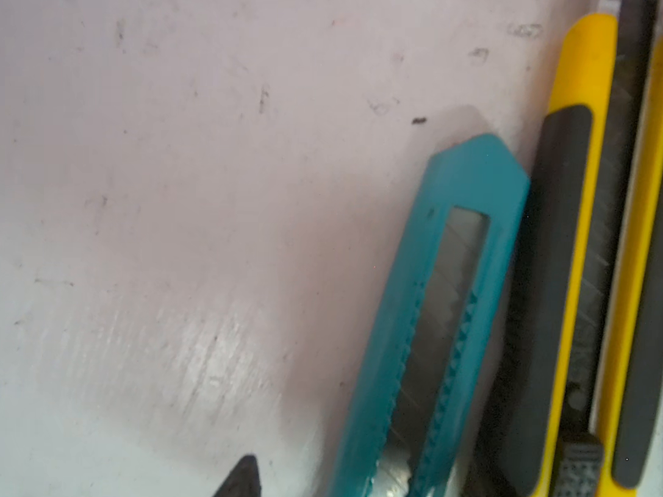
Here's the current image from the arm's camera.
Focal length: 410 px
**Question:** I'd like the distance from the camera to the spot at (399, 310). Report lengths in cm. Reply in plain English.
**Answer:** The z-distance from the camera to the spot at (399, 310) is 9.6 cm.

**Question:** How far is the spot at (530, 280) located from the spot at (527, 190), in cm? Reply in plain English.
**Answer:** Straight-line distance, the spot at (530, 280) to the spot at (527, 190): 1.9 cm.

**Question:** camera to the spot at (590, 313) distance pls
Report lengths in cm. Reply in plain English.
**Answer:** The distance from the camera to the spot at (590, 313) is 9.0 cm.

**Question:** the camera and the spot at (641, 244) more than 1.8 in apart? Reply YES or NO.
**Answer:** YES

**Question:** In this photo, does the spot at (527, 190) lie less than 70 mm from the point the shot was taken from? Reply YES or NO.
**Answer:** NO

